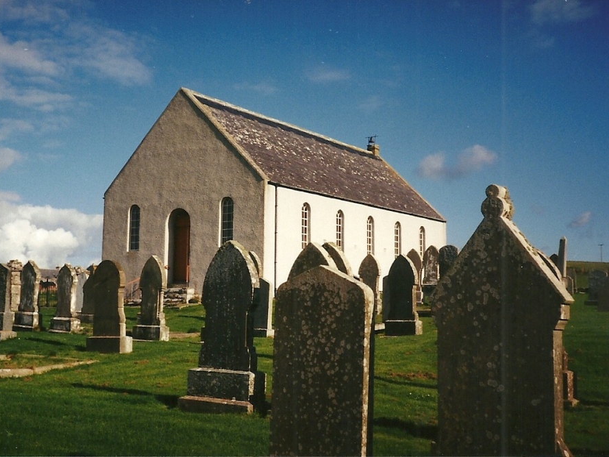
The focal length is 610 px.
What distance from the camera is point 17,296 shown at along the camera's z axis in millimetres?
18041

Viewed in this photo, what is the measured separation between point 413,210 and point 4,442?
35.0m

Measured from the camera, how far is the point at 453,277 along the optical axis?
5320 mm

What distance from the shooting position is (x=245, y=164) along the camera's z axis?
1105 inches

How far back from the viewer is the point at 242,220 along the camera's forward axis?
28.0 metres

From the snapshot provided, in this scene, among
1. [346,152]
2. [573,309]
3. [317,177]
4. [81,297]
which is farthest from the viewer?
[346,152]

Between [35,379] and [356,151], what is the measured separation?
3510 centimetres

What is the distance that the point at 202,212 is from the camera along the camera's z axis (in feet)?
95.9

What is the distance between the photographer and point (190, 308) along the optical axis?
2558 cm

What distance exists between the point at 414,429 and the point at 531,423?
123 inches

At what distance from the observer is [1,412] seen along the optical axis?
847cm

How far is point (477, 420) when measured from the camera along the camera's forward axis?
5.07 m

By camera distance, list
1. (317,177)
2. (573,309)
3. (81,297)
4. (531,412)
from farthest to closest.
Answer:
(317,177) → (81,297) → (573,309) → (531,412)

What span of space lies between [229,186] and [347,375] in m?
23.6

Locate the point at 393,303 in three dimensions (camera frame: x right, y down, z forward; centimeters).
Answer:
(236, 198, 1625)

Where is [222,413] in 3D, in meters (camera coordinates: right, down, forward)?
(-1.19, 2.67, 8.82)

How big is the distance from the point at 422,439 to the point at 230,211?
872 inches

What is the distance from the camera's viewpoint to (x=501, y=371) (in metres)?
4.97

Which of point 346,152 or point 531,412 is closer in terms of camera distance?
point 531,412

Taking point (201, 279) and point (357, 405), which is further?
point (201, 279)

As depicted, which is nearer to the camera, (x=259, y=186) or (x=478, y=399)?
(x=478, y=399)

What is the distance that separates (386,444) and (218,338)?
127 inches

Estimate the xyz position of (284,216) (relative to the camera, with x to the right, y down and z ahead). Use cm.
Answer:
(-93, -55, 2846)
